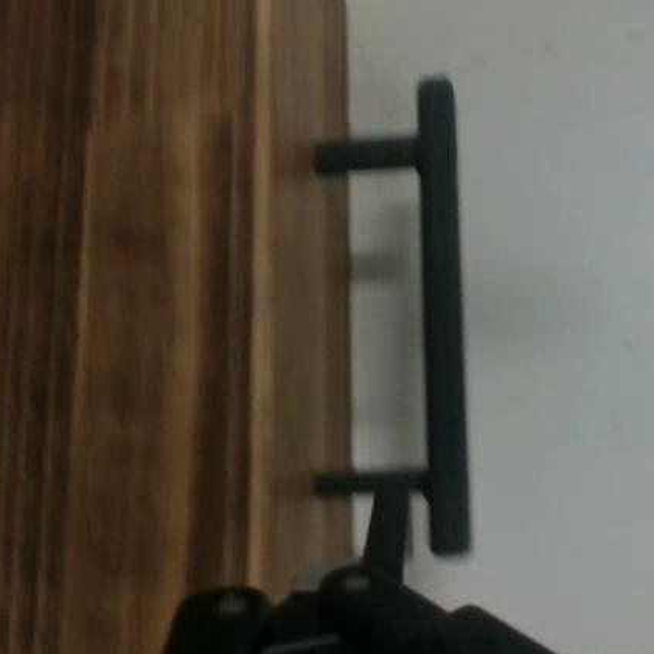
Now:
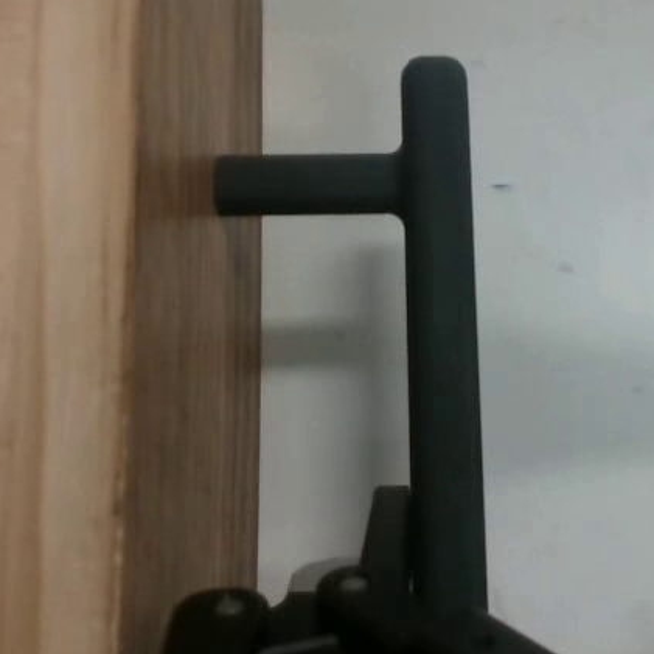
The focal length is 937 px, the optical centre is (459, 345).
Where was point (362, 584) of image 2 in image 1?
on the gripper
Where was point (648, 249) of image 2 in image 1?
out of view
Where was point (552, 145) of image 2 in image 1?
out of view
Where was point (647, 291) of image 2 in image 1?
out of view
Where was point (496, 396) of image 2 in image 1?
out of view
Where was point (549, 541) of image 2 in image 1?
out of view
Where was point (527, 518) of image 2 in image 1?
out of view
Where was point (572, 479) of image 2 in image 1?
out of view
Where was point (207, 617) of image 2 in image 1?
on the gripper
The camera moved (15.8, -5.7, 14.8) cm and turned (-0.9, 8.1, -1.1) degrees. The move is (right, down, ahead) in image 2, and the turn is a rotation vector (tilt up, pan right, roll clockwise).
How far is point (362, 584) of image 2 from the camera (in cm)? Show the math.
In image 1: it moves with the camera, so can't triangulate
Estimated depth ≈ 12.8 cm
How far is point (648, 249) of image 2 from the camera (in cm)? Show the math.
In image 1: out of view, so can't triangulate
Estimated depth ≈ 27.3 cm
